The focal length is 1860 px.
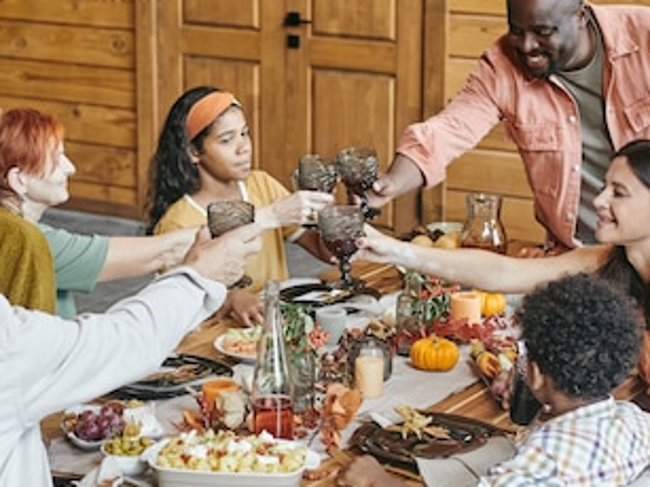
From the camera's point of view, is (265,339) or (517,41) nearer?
(265,339)

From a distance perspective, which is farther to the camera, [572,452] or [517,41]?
[517,41]

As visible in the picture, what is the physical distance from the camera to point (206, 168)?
457cm

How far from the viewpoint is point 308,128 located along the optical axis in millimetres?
7715

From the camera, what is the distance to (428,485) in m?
3.13

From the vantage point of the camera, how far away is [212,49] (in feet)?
26.0

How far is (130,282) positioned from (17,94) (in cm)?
168

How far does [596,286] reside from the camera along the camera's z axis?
3011mm

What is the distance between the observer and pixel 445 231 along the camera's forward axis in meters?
4.64

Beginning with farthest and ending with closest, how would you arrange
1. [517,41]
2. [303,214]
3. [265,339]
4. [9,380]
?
1. [517,41]
2. [303,214]
3. [265,339]
4. [9,380]

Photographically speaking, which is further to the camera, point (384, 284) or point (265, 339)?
point (384, 284)

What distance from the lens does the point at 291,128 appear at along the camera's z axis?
7764 millimetres

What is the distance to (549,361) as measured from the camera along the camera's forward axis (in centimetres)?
297

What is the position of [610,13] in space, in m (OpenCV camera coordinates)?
(0.73, -0.59, 4.78)

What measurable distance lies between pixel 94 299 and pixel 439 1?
1768 mm

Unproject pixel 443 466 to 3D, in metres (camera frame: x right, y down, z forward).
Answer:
(0.20, 0.38, 3.18)

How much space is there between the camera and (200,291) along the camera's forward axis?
297cm

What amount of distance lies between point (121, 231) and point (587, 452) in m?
5.46

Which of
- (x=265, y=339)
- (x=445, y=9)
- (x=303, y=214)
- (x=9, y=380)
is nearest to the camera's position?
(x=9, y=380)

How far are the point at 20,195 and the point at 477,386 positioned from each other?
1.05 m

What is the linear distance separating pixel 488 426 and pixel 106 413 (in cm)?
69

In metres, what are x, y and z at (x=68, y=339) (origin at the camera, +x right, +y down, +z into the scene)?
(-0.37, 0.14, 2.67)

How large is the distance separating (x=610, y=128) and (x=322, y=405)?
162 centimetres
